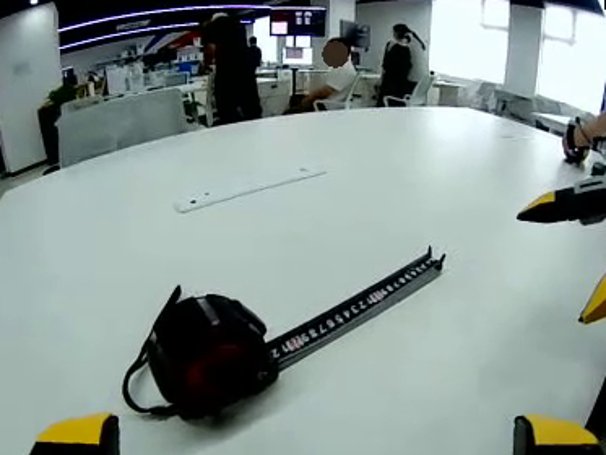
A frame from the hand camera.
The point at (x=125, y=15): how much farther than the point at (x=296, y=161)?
Roughly 430.5 centimeters.

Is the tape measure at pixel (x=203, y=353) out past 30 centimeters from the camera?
No.

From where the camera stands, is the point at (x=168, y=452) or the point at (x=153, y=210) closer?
Closer: the point at (x=168, y=452)

